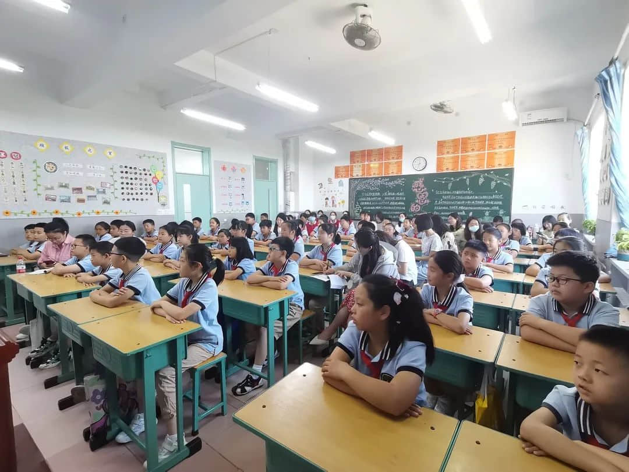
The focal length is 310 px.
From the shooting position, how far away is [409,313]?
1252 mm

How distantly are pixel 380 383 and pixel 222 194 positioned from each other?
7.41 meters

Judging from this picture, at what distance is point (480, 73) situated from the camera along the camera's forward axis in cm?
451

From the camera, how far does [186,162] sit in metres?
7.23

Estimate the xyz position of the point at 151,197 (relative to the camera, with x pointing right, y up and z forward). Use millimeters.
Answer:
(-3452, 806, 6469)

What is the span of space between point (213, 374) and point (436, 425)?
2.18 m

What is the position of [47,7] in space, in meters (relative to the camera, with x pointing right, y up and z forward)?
(-2.74, 2.35, 3.14)

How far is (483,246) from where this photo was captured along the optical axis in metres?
2.70

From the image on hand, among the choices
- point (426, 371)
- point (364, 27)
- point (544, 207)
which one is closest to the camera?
point (426, 371)

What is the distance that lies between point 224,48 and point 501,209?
6.68 meters

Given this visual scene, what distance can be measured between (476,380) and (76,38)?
567 cm

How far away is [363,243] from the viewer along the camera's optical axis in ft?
9.23

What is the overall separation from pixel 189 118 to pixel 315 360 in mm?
6382

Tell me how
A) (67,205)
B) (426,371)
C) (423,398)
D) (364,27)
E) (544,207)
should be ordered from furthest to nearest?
(544,207), (67,205), (364,27), (426,371), (423,398)

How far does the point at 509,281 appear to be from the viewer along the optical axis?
308 cm

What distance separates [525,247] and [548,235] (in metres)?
0.88

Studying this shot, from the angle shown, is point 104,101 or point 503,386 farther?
point 104,101

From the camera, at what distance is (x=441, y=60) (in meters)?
4.39

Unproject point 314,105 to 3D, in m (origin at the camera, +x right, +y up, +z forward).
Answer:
(0.00, 1.93, 4.54)

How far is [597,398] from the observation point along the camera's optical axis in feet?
2.73

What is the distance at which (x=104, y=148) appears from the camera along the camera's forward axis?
5.74 m

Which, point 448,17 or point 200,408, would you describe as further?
point 448,17

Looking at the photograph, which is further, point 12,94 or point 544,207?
point 544,207
